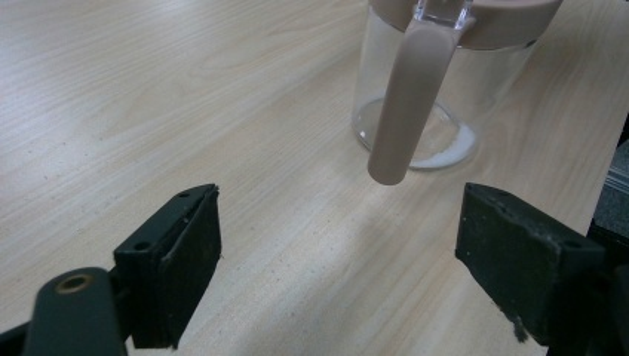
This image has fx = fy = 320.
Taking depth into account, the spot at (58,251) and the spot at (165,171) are 6.1 centimetres apart.
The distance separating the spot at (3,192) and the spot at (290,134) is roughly 15.4 centimetres.
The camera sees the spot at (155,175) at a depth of 17.7 centimetres.
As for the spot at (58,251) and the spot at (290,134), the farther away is the spot at (290,134).
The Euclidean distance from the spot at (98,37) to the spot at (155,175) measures 17.2 centimetres.
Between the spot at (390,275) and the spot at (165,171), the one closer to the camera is the spot at (390,275).
